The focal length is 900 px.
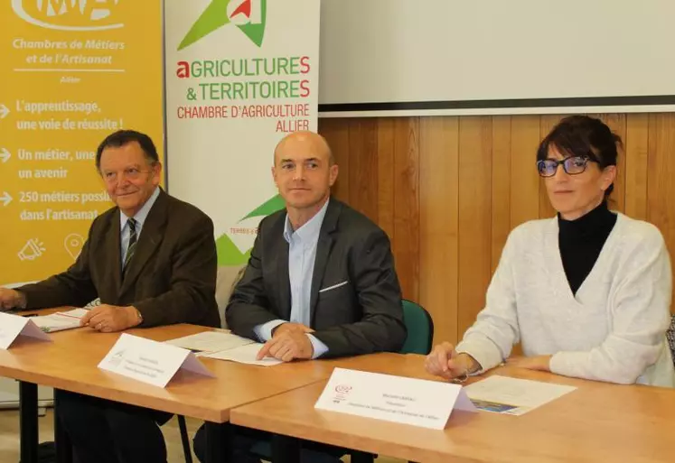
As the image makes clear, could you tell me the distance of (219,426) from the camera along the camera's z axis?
2.09 meters

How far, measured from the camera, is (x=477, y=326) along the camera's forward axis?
251 centimetres

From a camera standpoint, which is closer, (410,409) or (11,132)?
(410,409)

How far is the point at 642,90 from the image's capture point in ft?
12.5

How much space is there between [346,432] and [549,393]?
564 mm

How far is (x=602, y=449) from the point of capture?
1.64m

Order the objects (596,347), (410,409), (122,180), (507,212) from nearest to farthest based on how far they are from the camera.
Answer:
(410,409), (596,347), (122,180), (507,212)

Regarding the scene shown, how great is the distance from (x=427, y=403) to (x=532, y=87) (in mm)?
2530

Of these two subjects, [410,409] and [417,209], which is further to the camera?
[417,209]

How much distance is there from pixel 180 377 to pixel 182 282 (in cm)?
90

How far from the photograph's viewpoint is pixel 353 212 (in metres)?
2.88

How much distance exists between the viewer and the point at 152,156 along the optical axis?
3.34 meters

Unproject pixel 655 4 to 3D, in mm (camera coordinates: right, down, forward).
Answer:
(1326, -949, 3736)

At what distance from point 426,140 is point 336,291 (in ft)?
5.98

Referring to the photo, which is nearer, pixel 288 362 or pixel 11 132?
pixel 288 362

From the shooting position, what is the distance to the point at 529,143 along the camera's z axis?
4.12 metres

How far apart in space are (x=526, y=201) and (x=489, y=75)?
61 cm

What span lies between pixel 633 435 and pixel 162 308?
1.70m

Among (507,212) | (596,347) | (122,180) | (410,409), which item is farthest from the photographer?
(507,212)

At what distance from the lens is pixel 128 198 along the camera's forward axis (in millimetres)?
3238

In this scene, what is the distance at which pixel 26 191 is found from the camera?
4480 millimetres

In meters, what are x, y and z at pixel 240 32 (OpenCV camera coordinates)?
(-0.49, -1.00, 4.50)

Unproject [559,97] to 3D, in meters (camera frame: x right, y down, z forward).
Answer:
(0.99, -0.59, 3.98)
